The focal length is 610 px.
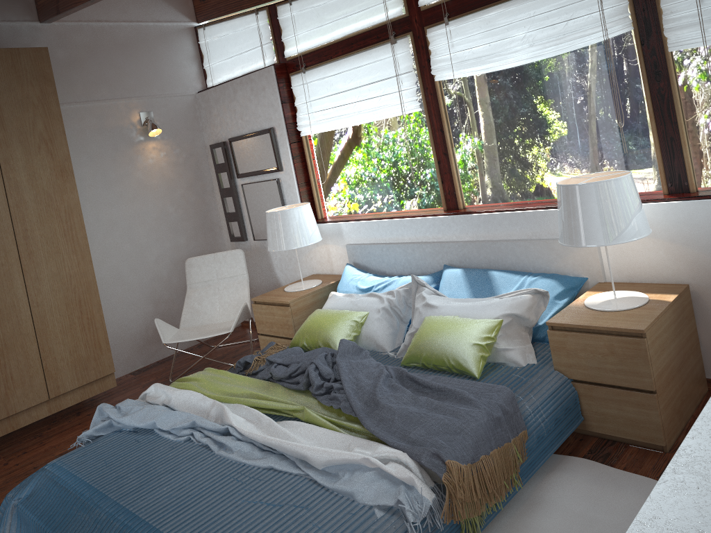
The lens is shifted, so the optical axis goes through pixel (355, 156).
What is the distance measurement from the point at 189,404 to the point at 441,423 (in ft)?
4.71

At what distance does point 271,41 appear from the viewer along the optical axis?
4935 millimetres

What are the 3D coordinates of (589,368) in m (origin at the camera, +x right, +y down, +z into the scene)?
(1.01, 0.91, 2.60)

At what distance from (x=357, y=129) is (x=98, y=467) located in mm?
2622

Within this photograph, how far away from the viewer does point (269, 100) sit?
191 inches

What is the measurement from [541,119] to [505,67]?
360 millimetres

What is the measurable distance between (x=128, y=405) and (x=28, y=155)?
187 cm

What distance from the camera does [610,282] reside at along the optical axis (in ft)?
10.2

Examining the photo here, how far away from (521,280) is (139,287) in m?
3.21

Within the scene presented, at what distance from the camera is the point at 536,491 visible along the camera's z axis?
2.33 meters

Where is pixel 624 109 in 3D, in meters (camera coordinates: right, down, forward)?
(1.37, -0.24, 3.09)

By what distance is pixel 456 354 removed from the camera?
2.82 metres

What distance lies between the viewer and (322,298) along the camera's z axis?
4.25 metres

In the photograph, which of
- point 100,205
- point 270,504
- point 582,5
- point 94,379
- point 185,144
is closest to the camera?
point 270,504

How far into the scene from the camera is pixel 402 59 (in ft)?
13.1

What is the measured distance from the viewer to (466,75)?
3673 millimetres

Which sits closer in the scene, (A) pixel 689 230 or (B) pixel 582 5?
(A) pixel 689 230

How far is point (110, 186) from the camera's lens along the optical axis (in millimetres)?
4939

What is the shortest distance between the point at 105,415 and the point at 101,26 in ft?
10.5

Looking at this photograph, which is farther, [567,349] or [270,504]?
[567,349]

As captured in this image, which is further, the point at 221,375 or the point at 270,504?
the point at 221,375

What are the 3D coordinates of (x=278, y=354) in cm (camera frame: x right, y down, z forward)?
(-41, 106, 324)

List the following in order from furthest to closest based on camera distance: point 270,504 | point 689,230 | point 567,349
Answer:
point 689,230, point 567,349, point 270,504
